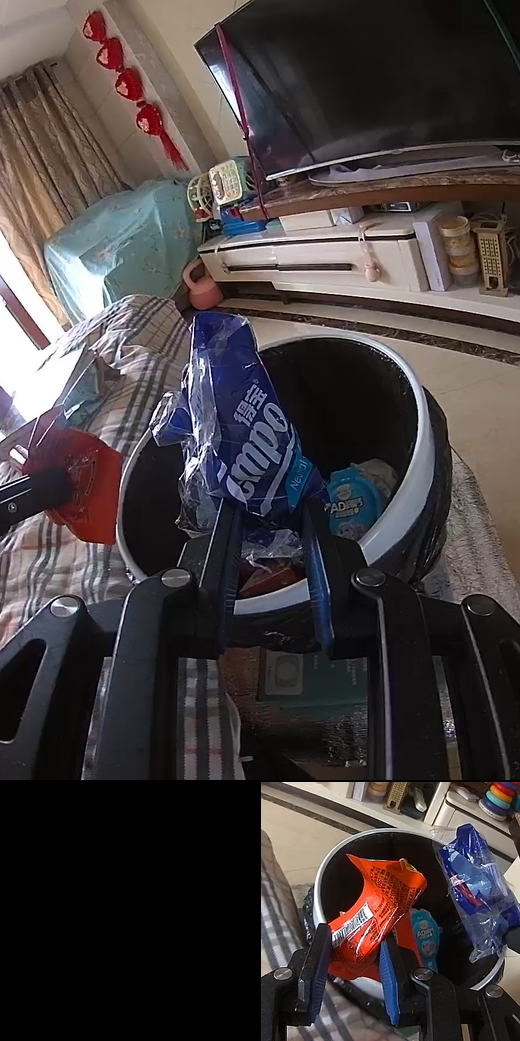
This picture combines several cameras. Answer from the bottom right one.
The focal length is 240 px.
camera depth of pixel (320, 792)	101 centimeters
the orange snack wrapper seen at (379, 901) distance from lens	11 centimeters
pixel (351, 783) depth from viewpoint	95 centimeters
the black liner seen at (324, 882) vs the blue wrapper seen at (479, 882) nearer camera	the blue wrapper
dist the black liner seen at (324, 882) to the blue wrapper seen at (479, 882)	13 centimeters
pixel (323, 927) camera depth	11 centimeters
